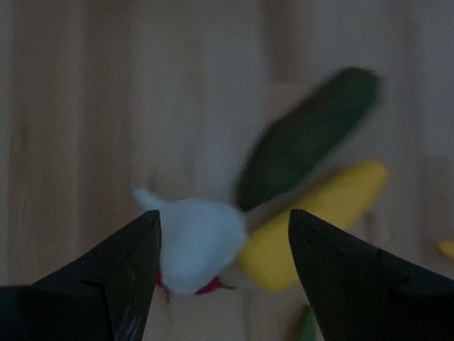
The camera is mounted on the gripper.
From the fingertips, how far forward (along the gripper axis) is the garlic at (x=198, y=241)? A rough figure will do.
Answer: 4 centimetres
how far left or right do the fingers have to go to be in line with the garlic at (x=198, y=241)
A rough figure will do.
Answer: 1 centimetre to the left
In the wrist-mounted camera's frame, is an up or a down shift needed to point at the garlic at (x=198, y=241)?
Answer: down
